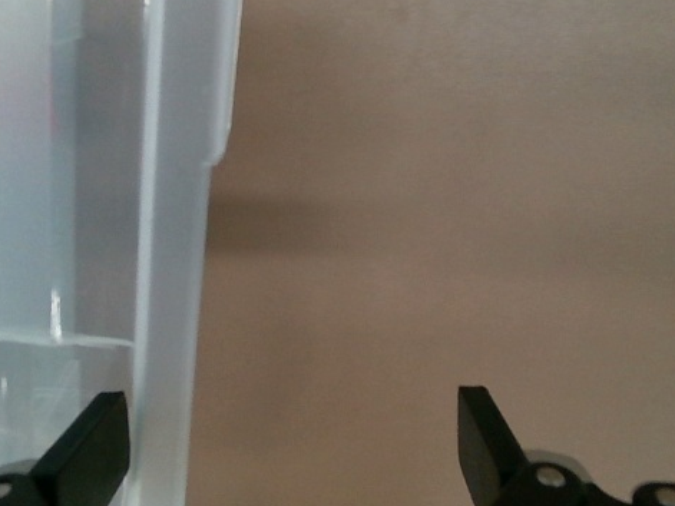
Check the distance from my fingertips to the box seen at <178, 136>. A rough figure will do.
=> 8 centimeters from the fingertips.
